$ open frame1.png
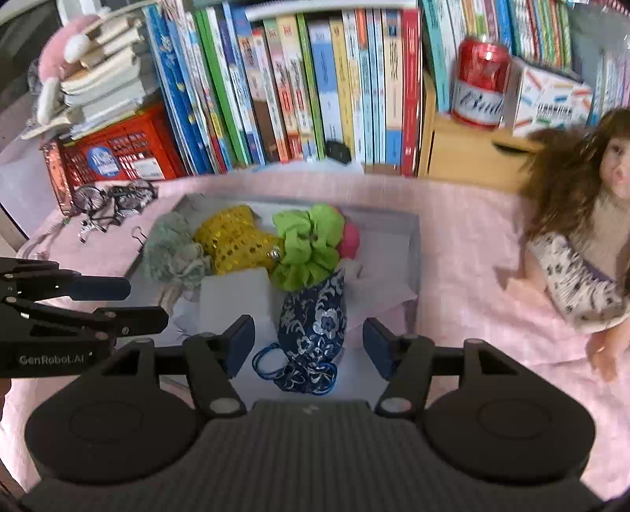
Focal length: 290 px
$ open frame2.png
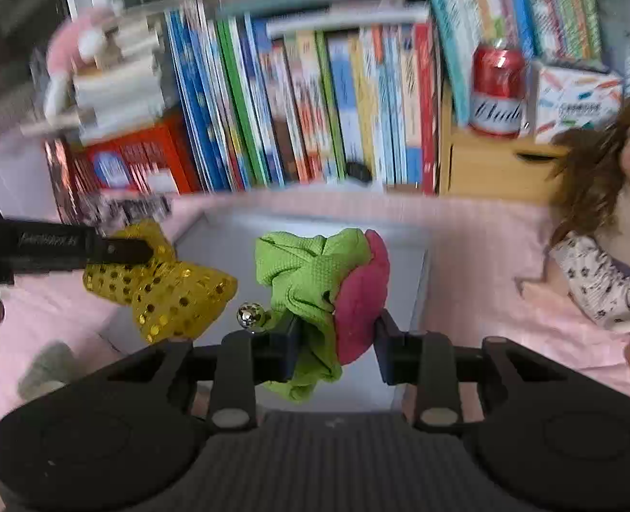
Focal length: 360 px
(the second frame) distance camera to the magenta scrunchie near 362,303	13.0 centimetres
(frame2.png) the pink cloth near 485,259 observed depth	35.5 centimetres
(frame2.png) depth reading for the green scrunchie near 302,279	13.3 centimetres
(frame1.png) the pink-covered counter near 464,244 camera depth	29.5 centimetres
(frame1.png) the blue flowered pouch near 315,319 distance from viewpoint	20.7 centimetres
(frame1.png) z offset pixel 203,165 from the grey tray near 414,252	16.8 centimetres
